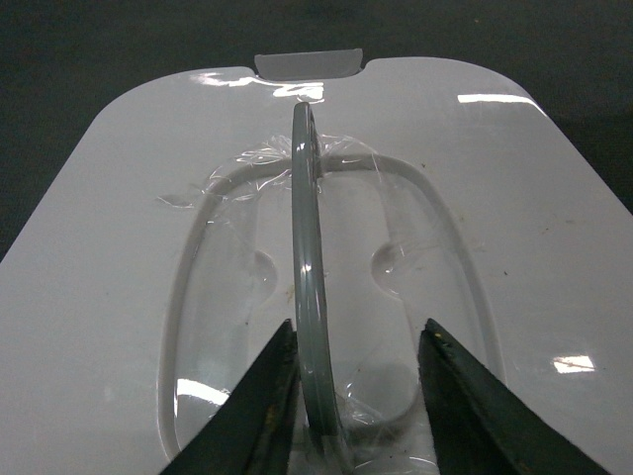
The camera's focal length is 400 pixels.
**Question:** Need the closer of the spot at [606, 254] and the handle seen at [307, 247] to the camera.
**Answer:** The handle seen at [307, 247].

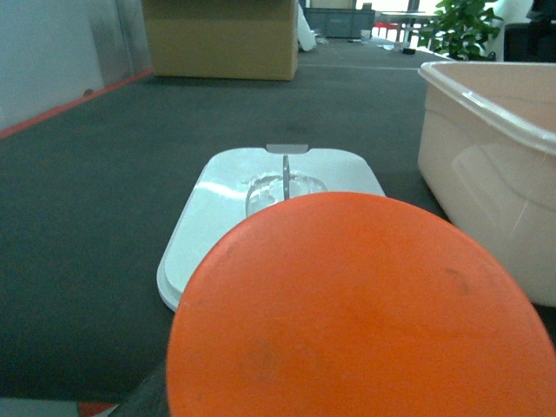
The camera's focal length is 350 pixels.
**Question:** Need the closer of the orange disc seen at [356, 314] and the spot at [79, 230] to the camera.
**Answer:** The orange disc seen at [356, 314].

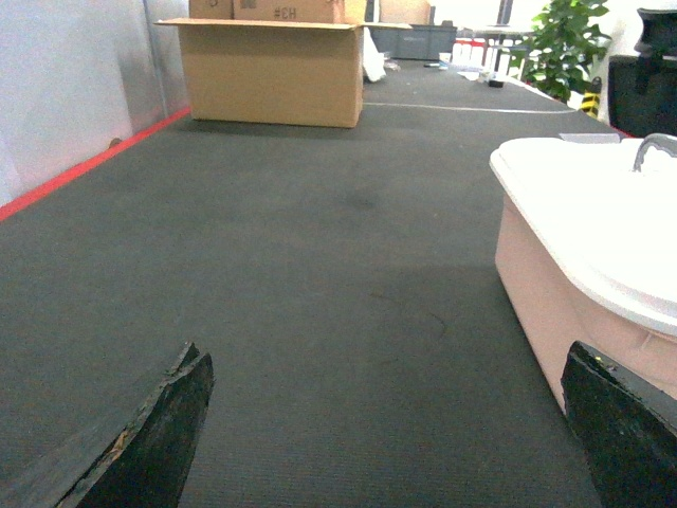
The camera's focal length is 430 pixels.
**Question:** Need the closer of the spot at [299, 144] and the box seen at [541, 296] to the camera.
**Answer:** The box seen at [541, 296].

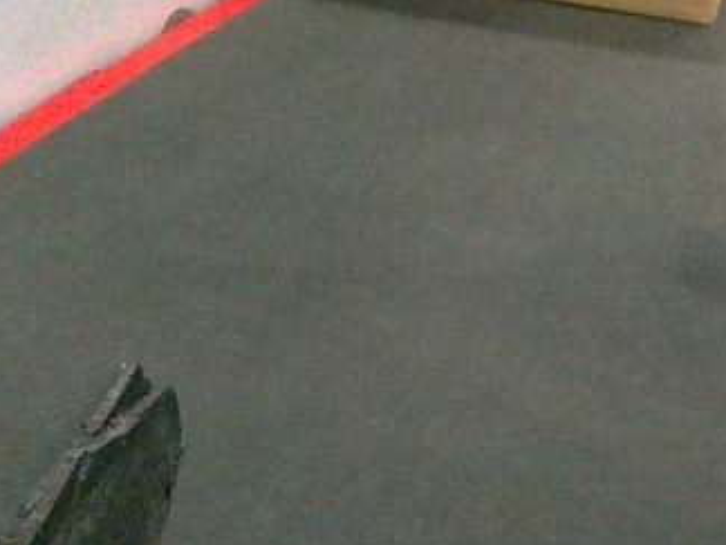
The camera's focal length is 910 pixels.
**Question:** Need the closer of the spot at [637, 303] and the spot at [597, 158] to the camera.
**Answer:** The spot at [637, 303].

